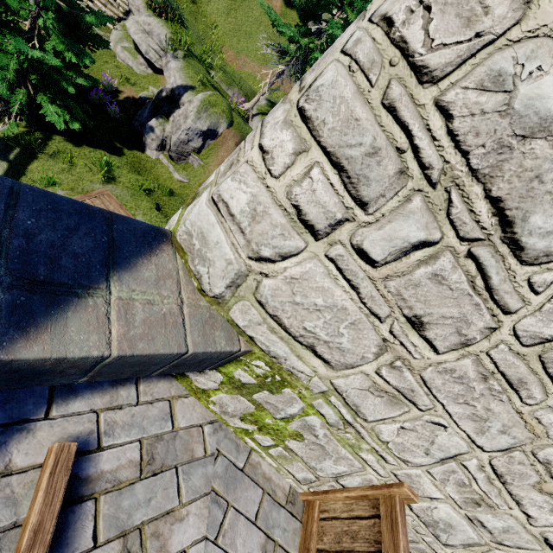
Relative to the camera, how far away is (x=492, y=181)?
4.01 feet

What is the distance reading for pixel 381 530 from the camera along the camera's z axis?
2391 millimetres

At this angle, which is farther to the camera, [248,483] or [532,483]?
[248,483]

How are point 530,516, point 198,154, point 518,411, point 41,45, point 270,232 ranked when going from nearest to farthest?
point 270,232 → point 518,411 → point 530,516 → point 41,45 → point 198,154

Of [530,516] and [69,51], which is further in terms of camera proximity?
[69,51]

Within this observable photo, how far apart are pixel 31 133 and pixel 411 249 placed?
1208cm

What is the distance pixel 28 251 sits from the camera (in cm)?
133

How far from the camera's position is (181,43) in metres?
12.3

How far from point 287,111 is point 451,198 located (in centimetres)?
98

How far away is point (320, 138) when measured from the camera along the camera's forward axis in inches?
55.3

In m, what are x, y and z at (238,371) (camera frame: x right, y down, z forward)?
(-0.32, 0.80, 2.34)

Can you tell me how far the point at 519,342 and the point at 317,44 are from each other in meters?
15.1

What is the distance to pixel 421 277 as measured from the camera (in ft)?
5.00

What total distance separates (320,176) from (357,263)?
0.53 meters

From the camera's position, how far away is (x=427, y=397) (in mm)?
1936

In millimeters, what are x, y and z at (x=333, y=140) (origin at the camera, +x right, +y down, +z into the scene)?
(286, -677, 1376)

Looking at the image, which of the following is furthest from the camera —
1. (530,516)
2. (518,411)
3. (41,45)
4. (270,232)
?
(41,45)

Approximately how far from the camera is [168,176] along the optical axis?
11727mm

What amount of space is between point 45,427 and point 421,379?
2538 millimetres

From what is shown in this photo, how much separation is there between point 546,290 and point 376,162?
108cm

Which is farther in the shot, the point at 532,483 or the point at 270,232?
the point at 532,483

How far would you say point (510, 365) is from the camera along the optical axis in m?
1.65

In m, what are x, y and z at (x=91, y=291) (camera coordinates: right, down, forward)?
(-0.98, 0.08, 1.46)
